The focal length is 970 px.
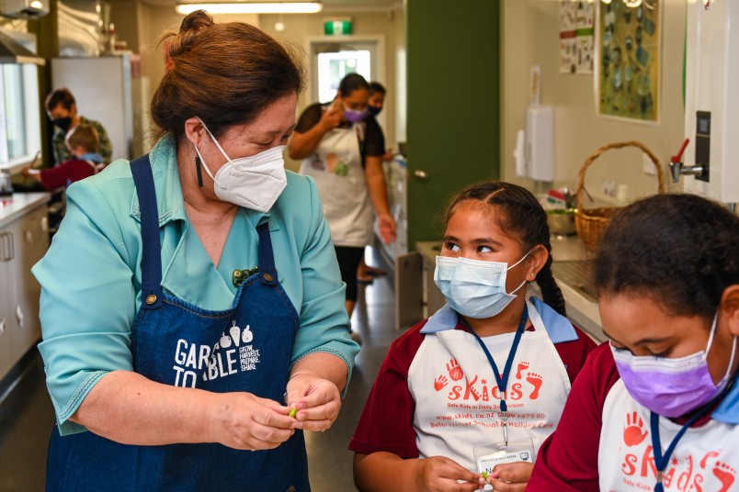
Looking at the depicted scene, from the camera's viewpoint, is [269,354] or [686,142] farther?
[686,142]

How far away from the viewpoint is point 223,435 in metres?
1.40

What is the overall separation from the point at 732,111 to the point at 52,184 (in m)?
5.04

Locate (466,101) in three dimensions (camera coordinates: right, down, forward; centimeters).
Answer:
(57, -85, 567)

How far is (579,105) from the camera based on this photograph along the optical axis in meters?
4.71

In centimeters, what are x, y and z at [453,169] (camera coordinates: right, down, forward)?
(50, -45, 569)

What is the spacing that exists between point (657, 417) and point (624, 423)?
0.06 meters

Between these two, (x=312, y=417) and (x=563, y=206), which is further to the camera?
(x=563, y=206)

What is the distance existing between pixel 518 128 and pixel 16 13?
3.65m

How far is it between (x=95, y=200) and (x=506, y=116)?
14.2 ft

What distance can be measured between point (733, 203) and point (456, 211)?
1096 millimetres

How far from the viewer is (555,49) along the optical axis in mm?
5047

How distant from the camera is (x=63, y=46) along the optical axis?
29.5ft

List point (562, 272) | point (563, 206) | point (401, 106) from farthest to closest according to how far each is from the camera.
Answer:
point (401, 106)
point (563, 206)
point (562, 272)

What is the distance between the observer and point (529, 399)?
71.3 inches

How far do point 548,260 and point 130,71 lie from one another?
8198 mm

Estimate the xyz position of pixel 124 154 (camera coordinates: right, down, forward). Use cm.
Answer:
(-231, -86, 909)

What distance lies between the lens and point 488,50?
563cm

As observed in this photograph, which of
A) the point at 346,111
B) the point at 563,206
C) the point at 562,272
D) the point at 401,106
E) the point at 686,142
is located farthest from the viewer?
the point at 401,106

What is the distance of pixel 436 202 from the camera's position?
5.72 metres

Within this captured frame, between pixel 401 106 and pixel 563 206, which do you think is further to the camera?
pixel 401 106

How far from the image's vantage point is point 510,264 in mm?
1926

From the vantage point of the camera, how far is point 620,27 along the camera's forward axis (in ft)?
13.4
